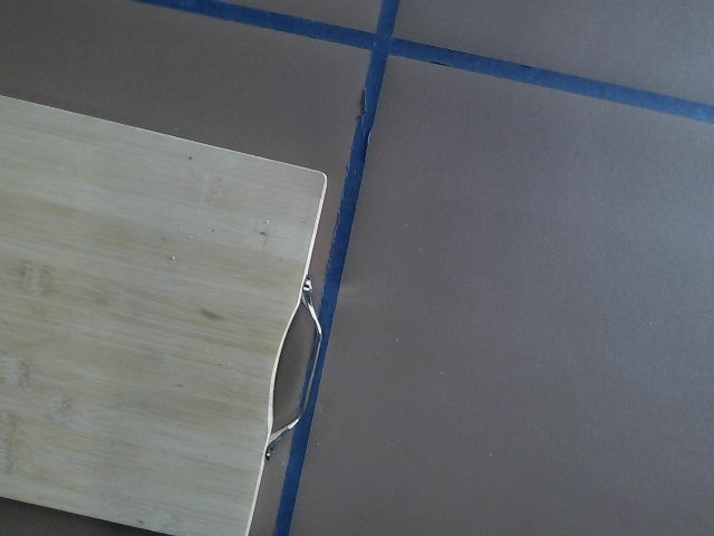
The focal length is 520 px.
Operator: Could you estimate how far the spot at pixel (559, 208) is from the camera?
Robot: 32.4 centimeters
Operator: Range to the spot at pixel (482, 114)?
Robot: 31.9 centimeters
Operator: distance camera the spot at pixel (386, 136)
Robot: 31.9 centimeters
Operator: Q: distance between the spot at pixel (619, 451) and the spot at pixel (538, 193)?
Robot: 17.6 centimeters
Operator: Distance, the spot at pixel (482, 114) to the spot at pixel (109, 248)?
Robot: 24.1 centimeters
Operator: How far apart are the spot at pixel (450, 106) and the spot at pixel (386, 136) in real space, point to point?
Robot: 4.3 centimeters
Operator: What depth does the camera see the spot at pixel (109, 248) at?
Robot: 30.9 centimeters
